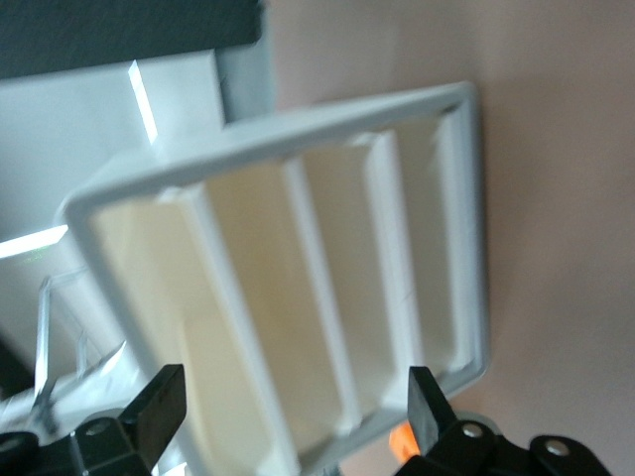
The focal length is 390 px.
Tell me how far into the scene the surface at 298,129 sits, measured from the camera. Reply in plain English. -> I'd estimate 26 centimeters.
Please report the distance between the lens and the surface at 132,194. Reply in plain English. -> About 22 centimeters from the camera.
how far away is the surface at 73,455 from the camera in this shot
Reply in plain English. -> The depth is 10 centimeters.
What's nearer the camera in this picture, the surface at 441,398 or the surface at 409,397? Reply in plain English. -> Pretty sure it's the surface at 441,398.
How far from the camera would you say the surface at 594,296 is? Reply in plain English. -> About 26 centimeters.
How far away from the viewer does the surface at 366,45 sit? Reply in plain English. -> About 40 centimeters.
